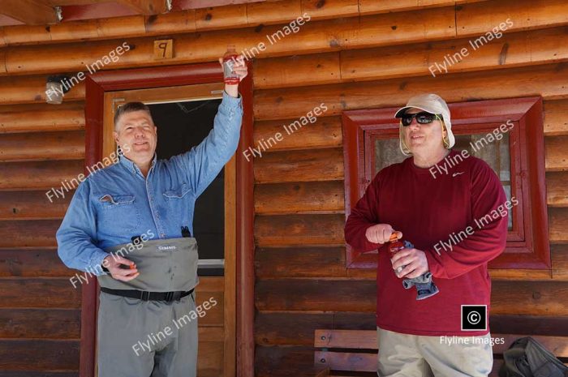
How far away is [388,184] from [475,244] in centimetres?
54

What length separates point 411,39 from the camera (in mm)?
3883

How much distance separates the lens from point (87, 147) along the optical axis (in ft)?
14.6

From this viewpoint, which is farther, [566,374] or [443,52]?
[443,52]

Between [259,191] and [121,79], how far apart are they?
1429 millimetres

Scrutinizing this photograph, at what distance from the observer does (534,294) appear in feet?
11.9

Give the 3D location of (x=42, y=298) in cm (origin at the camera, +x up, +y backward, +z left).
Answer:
(-87, -450, 191)

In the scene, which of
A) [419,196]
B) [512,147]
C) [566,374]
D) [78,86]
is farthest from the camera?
[78,86]

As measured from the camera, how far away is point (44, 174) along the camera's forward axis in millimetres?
4586

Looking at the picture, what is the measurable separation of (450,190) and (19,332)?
3676 millimetres

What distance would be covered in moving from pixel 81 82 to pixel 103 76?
0.21 m

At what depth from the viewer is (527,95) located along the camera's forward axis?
3.69 metres

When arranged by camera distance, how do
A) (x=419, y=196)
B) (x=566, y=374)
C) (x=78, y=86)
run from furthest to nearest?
(x=78, y=86)
(x=566, y=374)
(x=419, y=196)

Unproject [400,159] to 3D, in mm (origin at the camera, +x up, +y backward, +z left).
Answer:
(203, -3949, -809)

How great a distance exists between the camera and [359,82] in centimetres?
404

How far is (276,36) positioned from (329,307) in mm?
1977

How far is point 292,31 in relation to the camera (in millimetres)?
4098

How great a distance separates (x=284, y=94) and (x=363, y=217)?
5.43ft

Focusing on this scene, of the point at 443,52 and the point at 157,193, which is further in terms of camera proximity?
the point at 443,52

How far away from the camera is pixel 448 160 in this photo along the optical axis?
2598 millimetres

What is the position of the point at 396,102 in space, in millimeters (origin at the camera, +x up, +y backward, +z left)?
(593, -3920, -775)

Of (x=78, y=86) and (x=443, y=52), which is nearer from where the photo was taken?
(x=443, y=52)

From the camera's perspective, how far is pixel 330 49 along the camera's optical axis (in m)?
4.06
